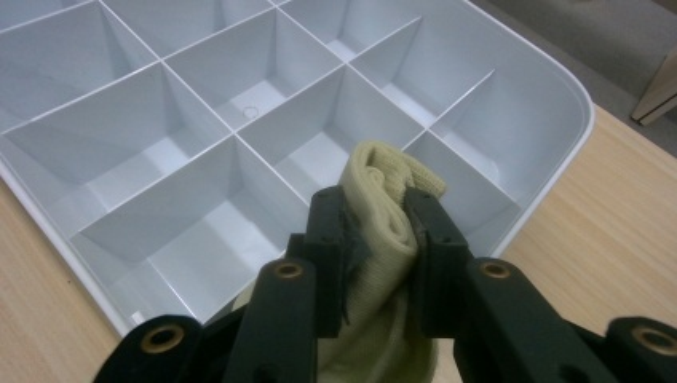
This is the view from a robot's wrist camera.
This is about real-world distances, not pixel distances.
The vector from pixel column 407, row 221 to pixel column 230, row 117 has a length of 0.185 m.
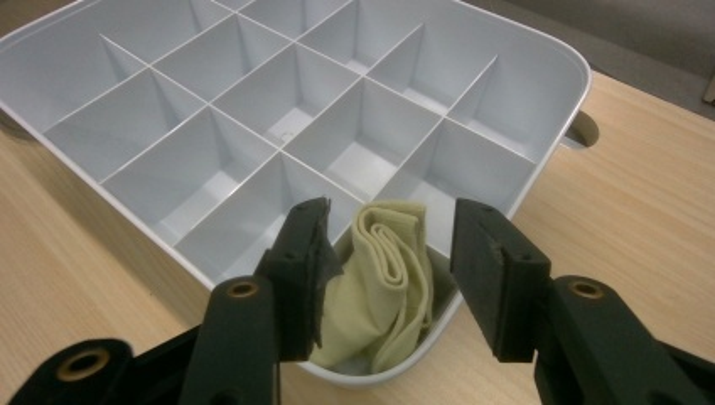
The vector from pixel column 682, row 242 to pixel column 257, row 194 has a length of 0.280 m.
